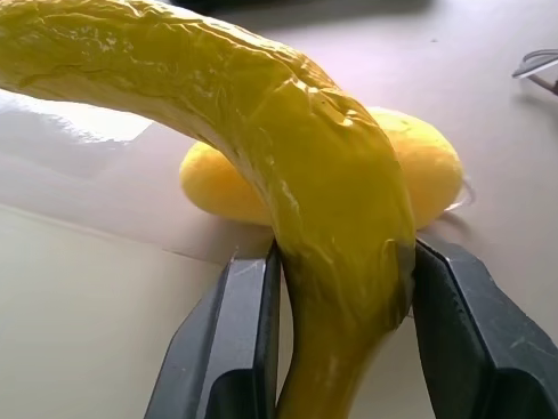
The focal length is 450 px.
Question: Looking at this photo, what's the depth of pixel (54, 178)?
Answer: Its depth is about 23.0 cm.

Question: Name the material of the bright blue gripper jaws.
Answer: The gripper jaws are dark grey or black, not bright blue, and their material can't be told for certain.

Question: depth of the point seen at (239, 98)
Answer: Around 8.8 cm.

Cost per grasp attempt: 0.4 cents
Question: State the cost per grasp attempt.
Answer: 0.4 cents

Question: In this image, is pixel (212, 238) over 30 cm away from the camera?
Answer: No

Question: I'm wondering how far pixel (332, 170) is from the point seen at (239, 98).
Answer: Around 2.4 cm, point to point.

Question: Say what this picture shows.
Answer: A dark gripper holds a shiny, curved yellow object above a pale surface, with another rounded yellow object behind it.

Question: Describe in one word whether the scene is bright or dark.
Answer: Bright

